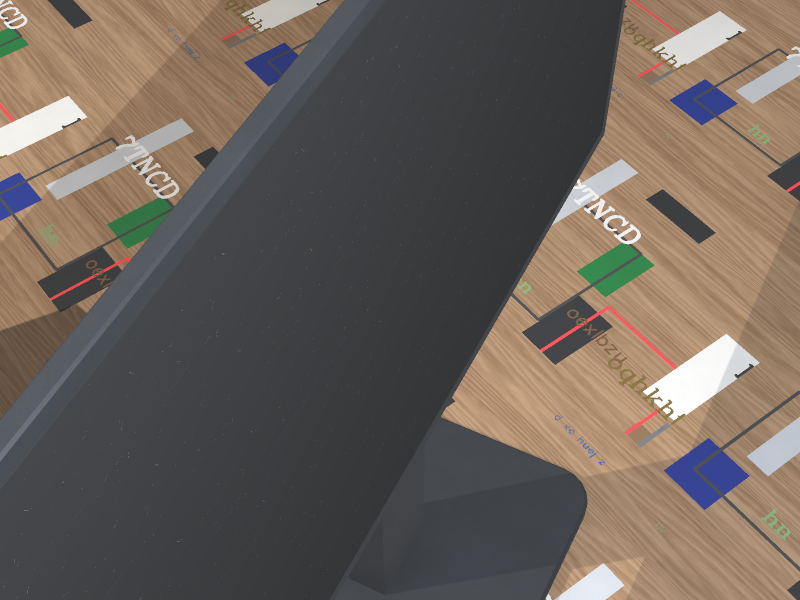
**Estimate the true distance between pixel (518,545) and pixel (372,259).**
36.9 centimetres

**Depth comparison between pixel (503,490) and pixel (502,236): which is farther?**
pixel (503,490)

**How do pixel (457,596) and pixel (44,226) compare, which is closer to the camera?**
pixel (457,596)

